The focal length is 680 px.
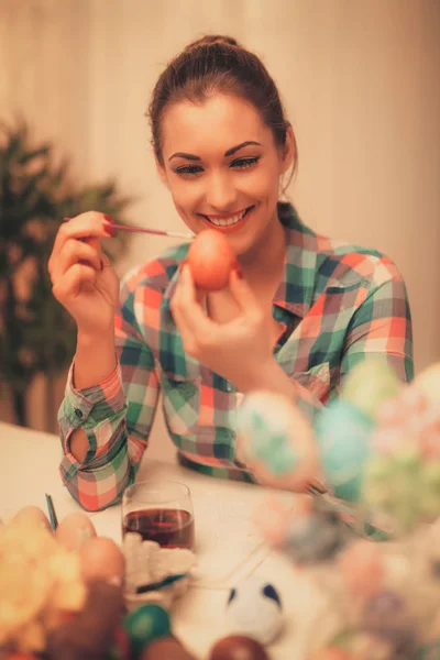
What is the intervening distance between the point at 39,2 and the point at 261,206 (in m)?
2.05

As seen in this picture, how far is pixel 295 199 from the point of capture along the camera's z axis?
238cm

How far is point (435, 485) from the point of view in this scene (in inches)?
18.9

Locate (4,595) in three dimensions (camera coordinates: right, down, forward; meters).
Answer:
(-0.17, 0.21, 0.54)

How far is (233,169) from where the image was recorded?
1.12 metres

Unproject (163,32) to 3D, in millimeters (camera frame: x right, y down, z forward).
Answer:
(-209, -1099, 2504)

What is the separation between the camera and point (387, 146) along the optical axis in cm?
222

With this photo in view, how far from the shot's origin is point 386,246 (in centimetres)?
229

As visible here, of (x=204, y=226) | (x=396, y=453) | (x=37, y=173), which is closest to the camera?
(x=396, y=453)

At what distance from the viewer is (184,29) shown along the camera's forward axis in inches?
96.9

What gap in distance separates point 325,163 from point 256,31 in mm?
510

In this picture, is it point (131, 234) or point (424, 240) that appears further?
point (131, 234)

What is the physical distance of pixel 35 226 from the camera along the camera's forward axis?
104 inches

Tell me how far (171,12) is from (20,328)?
129 cm

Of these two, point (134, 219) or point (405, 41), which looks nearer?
point (405, 41)

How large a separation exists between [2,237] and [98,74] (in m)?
0.77

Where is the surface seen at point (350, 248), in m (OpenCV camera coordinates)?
(0.26, -0.16, 1.34)

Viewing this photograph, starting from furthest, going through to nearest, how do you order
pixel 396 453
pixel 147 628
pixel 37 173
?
pixel 37 173
pixel 147 628
pixel 396 453

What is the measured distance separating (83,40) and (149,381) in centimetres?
190

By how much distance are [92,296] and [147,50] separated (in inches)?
71.6

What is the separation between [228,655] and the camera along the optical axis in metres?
0.55

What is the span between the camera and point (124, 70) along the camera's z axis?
2.62 m

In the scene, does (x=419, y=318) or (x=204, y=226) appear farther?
(x=419, y=318)
